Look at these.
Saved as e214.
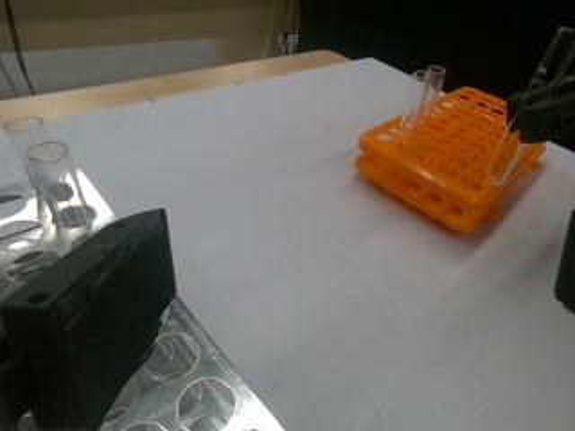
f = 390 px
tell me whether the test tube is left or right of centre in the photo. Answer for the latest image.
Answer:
left
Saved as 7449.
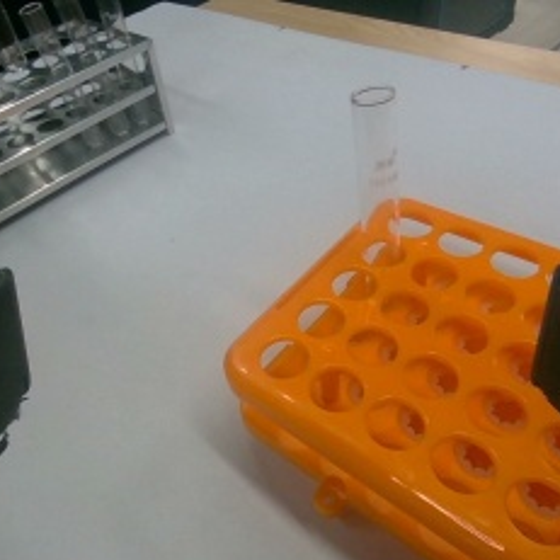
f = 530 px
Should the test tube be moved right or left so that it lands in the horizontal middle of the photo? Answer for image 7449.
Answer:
left
